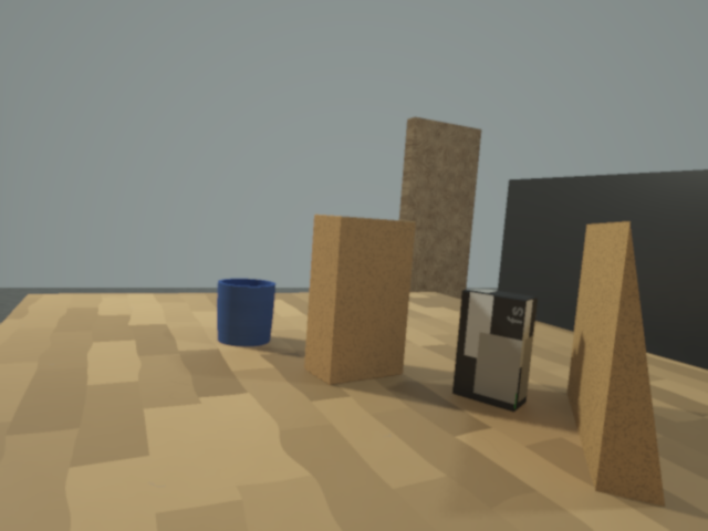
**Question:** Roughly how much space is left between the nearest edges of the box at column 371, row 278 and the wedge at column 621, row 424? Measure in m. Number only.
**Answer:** 0.126

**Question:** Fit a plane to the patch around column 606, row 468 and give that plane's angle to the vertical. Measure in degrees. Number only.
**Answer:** 0

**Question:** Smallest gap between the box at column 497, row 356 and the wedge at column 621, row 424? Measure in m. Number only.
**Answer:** 0.031

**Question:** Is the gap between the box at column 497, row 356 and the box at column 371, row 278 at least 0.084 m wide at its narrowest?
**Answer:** no

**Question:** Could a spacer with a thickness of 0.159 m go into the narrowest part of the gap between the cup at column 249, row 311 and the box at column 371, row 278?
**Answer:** no

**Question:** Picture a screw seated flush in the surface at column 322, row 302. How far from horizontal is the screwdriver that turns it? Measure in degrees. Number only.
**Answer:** 0

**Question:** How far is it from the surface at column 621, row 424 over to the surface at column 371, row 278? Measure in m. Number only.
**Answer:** 0.189

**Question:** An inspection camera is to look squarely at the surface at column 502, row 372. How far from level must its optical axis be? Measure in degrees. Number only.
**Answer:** 0

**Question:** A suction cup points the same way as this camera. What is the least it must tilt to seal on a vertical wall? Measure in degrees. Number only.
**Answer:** 6

